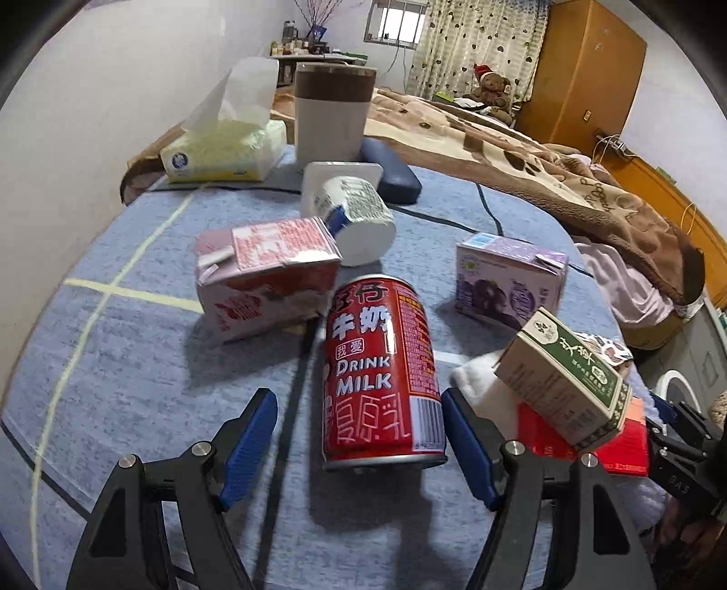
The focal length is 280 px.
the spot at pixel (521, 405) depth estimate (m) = 0.124
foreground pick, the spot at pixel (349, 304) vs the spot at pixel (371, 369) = spot at pixel (371, 369)
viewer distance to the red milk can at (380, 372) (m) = 0.099
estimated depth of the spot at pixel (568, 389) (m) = 0.094
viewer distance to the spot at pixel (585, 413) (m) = 0.088
